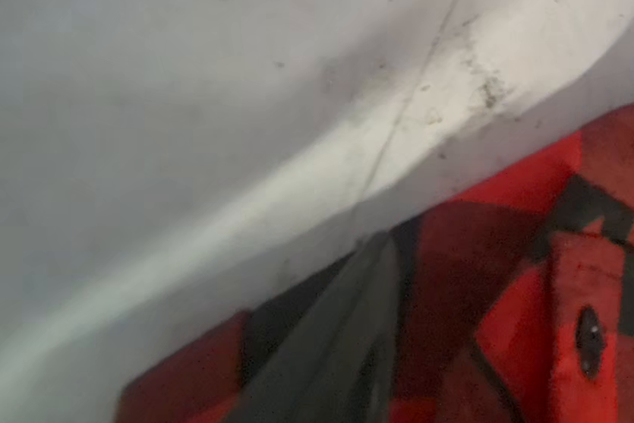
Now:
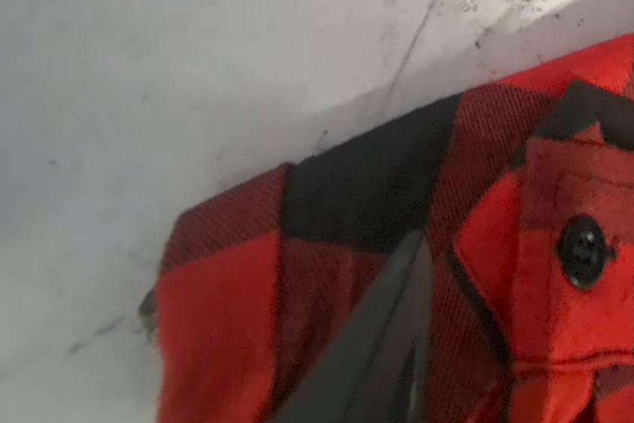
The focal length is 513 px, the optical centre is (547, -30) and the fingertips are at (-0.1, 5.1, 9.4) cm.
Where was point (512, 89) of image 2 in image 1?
[472, 202]
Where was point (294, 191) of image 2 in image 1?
[254, 338]
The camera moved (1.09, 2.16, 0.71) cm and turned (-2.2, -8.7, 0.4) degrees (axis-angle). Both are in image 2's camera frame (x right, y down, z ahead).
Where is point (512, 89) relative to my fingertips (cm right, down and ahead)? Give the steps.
Match in image 1: (472, 202)
Lens distortion: small, but non-square pixels can throw off triangulation
Estimated depth ≈ 12.2 cm
Right of the camera ≈ -0.8 cm
Down from the camera ≈ 2.6 cm
From the fingertips = (right, down, depth) - fingertips = (-0.8, 2.6, 12.2) - (-0.1, 5.1, 9.4) = (-0.7, -2.5, 2.8) cm
Between the fingers? no
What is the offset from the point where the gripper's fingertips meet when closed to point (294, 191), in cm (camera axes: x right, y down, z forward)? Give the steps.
Match in image 1: (254, 338)
Lens distortion: small, but non-square pixels can throw off triangulation
Estimated depth ≈ 10.4 cm
Right of the camera ≈ -5.1 cm
Down from the camera ≈ 4.2 cm
From the fingertips = (right, down, depth) - fingertips = (-5.1, 4.2, 10.4) - (-0.1, 5.1, 9.4) = (-5.0, -0.9, 1.0) cm
Between the fingers? no
